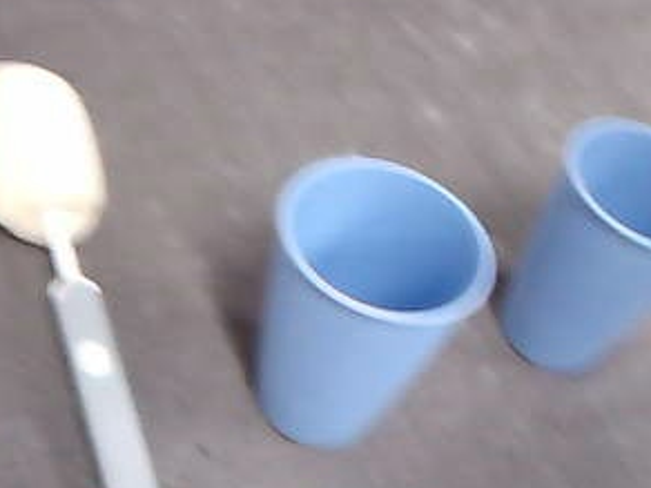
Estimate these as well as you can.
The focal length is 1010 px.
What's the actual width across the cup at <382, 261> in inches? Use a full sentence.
The width of the cup at <382, 261> is 3.0 inches.
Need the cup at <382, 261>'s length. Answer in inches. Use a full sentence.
The real-world length of the cup at <382, 261> comes to approximately 4.6 inches.
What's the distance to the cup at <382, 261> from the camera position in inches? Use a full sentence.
From where the picture was taken, the cup at <382, 261> is about 17.1 inches away.
